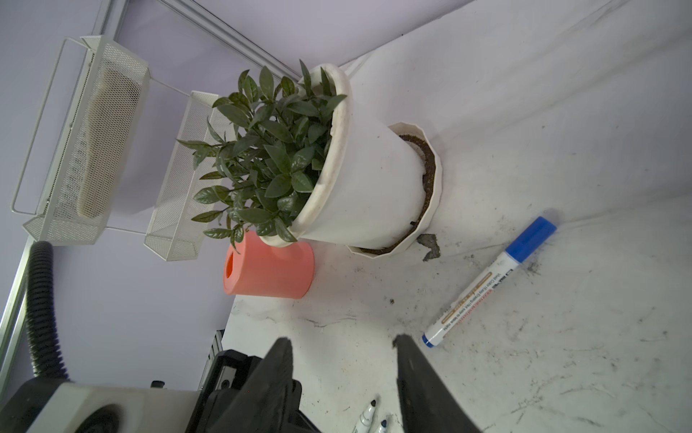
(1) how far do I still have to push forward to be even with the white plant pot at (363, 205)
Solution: Around 13.1 centimeters to go.
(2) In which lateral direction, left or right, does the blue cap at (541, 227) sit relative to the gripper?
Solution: Pretty sure it's right.
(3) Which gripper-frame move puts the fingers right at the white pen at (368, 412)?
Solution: 3.0 centimeters to the right, 20.1 centimeters down and 7.4 centimeters forward to reach the white pen at (368, 412).
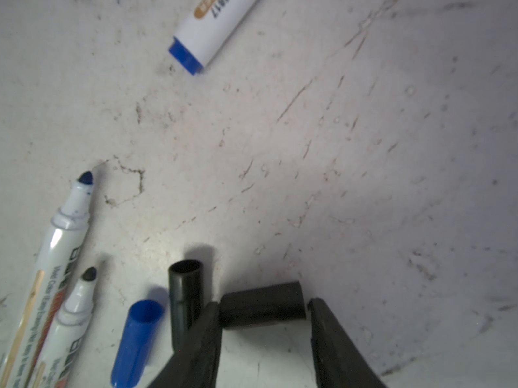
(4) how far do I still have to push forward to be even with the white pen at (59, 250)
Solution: Around 1.1 centimeters to go.
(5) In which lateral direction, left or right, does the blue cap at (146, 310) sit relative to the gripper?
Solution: Pretty sure it's left.
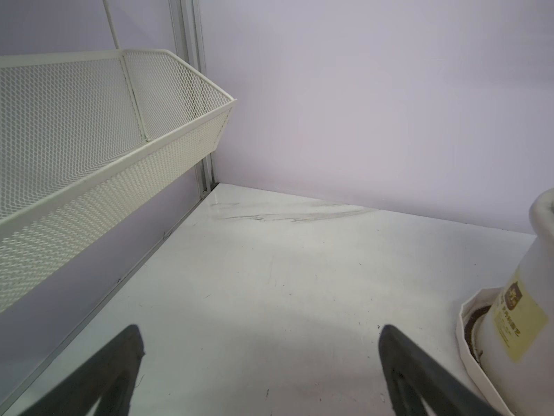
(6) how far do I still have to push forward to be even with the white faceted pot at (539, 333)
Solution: Around 3.9 centimeters to go.
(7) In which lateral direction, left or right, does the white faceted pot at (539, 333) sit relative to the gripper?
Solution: Pretty sure it's right.
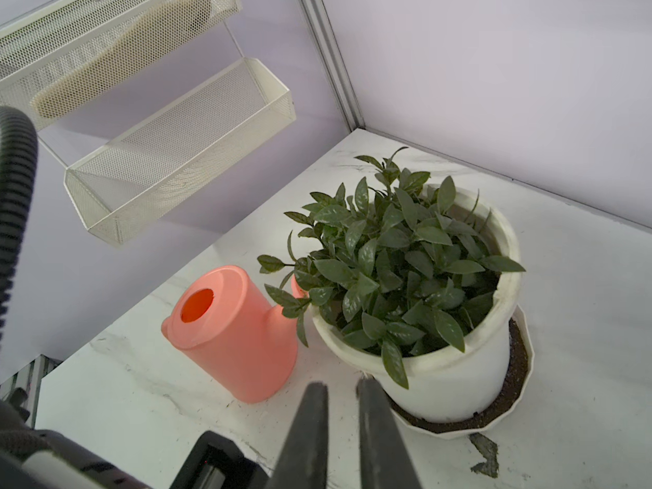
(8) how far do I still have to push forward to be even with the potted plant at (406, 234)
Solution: Around 14.5 centimeters to go.
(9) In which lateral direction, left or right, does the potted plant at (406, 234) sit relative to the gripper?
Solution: Pretty sure it's right.
